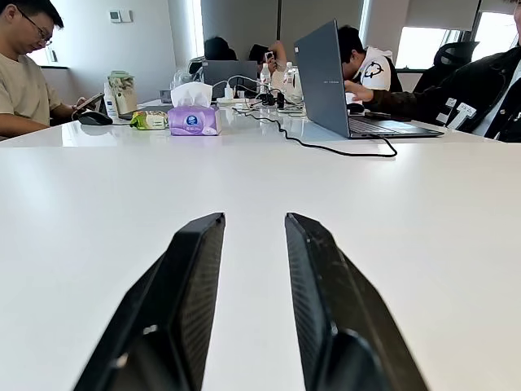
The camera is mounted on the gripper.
Estimate the tissue box's real width, not how big it looks in the image. Answer: 6.7 cm
Estimate the physical length of the tissue box from the picture. Answer: 12.0 cm
Please determine how far apart the tissue box at (187, 120) and the laptop at (328, 79) are. Answer: 36.1 cm
What is the distance between the camera and the laptop at (328, 79)? Answer: 61.0 cm
